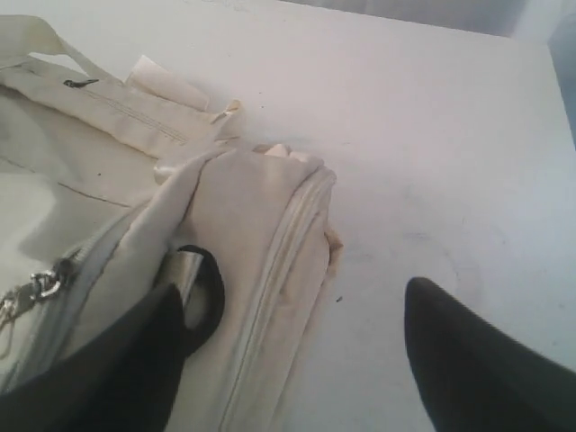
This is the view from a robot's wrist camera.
Could you tell me how far apart the white paper tag at (166, 81) and pixel (385, 324) really are in inches? Number only.
18

Could you tell me how far apart pixel (117, 117) and pixel (381, 180) really are in inches? Number only.
11

Could you tell me how far apart pixel (390, 346) and pixel (128, 120) really are in inches? Number only.
16

Could you tell me how far apart pixel (444, 83) and pixel (361, 222) really are in inches? Number only.
10

